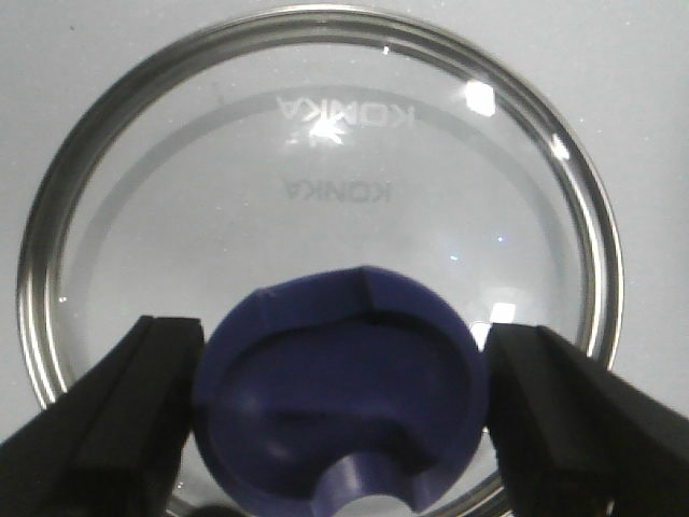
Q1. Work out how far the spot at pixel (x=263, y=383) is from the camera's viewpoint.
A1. about 95 millimetres

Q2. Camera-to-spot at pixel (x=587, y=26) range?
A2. about 164 millimetres

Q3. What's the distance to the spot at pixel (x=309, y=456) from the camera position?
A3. about 96 millimetres

